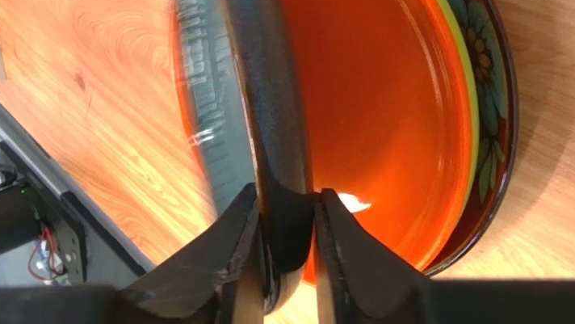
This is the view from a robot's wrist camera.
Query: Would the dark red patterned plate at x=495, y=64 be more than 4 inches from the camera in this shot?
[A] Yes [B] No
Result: A
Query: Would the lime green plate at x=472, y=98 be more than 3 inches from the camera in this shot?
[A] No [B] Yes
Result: B
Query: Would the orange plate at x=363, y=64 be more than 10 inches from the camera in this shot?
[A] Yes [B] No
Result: B
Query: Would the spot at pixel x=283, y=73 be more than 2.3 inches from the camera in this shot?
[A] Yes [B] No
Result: A
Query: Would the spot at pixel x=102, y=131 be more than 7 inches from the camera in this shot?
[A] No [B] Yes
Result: B
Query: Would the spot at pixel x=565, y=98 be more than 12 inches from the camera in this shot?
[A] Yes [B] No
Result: B
